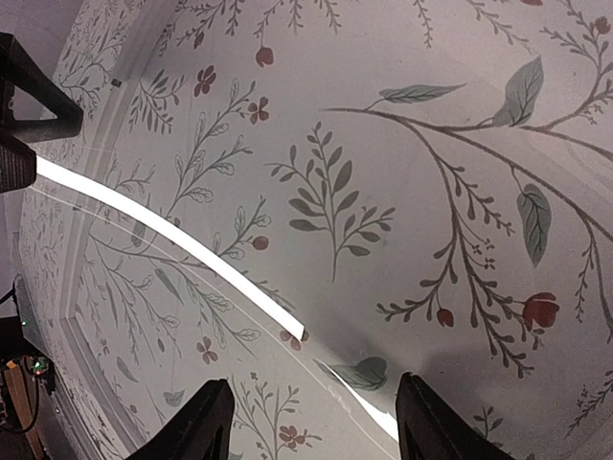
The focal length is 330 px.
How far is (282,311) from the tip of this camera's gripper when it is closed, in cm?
3.9

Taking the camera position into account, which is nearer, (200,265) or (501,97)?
(501,97)

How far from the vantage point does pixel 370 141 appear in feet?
0.351

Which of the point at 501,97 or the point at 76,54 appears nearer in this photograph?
the point at 501,97

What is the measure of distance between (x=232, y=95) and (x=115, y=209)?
0.399 feet

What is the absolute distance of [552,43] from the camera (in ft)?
0.240

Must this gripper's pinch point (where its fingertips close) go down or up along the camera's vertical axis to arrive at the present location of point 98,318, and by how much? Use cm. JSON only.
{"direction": "down", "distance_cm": 2.0}

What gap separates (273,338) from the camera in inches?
5.00

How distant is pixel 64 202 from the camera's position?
0.854 feet

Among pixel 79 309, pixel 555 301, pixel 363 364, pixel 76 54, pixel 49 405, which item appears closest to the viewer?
pixel 555 301

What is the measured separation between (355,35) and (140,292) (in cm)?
17.9

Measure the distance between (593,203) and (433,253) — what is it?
0.054 meters

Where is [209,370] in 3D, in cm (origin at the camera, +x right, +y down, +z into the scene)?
(-4.9, 7.1, 14.7)

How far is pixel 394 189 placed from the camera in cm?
10.3

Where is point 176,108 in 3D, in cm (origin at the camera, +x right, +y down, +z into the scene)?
(-7.3, -6.6, 16.2)

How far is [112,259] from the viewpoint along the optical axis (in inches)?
7.84

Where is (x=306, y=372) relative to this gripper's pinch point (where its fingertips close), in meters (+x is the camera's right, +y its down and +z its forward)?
(-0.002, 0.004, 0.026)

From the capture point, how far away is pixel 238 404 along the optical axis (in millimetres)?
138

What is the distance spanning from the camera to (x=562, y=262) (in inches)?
2.96

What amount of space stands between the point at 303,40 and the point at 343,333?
11.7 cm

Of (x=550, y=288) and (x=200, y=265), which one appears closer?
(x=550, y=288)

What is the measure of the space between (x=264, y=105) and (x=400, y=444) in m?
0.137

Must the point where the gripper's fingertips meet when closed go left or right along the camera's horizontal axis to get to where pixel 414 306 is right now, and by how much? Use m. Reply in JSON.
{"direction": "right", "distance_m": 0.032}

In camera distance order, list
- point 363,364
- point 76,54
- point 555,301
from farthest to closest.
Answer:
point 76,54 > point 363,364 > point 555,301

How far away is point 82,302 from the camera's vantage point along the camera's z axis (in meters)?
0.235

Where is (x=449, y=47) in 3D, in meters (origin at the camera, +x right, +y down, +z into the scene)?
(0.047, -0.061, 0.092)

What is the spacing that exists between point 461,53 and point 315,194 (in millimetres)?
72
